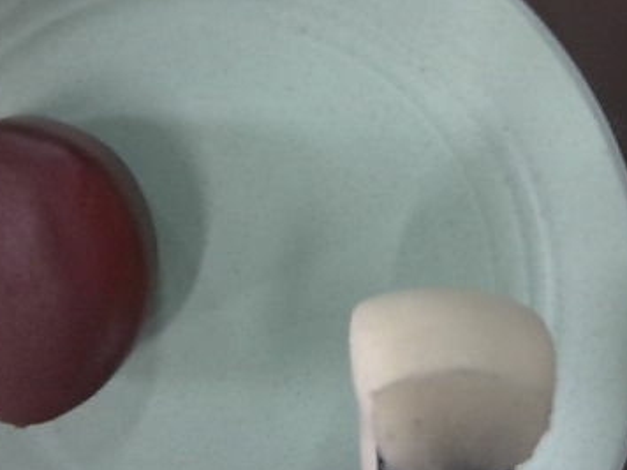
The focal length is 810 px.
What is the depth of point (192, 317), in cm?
19.9
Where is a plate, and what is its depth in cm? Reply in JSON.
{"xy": [333, 62], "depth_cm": 19.5}
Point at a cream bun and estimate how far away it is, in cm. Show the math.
Pixel: (451, 382)
Opposite edges: (354, 389), (553, 389)
Span in the image = 553 - 354 = 199 px
Real span ≈ 3.6 cm
Distance from the camera = focal length × real span / span in the image = 810 × 3.6 / 199 = 14.7 cm
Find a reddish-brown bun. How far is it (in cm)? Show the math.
Pixel: (30, 268)
Opposite edges: (19, 121), (64, 413)
Span in the image = √((64 - 19)² + (413 - 121)²) = 295 px
Real span ≈ 6.5 cm
Distance from the camera = focal length × real span / span in the image = 810 × 6.5 / 295 = 17.8 cm
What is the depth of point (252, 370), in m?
0.201
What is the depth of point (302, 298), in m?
0.200
